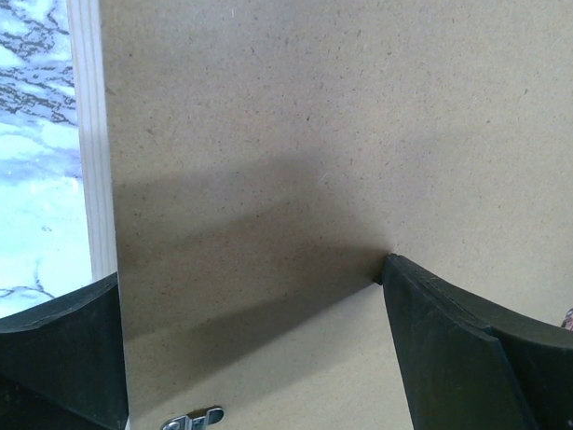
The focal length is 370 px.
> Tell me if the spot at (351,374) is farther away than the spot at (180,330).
yes
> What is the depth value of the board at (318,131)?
111 mm
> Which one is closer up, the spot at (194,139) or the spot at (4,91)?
the spot at (194,139)
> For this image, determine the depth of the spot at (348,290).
140 mm
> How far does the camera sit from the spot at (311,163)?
114 mm
